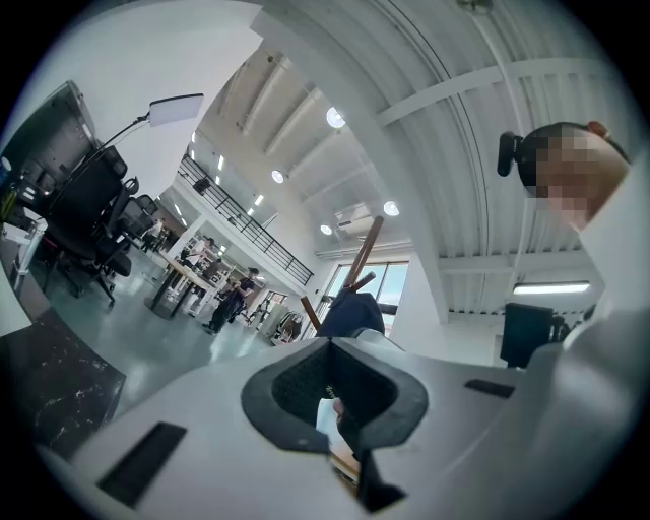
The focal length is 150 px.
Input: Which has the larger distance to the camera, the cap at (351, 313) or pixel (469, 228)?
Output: Pixel (469, 228)
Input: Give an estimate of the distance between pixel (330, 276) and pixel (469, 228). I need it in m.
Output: About 5.64 metres
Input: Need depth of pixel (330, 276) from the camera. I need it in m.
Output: About 6.77 metres
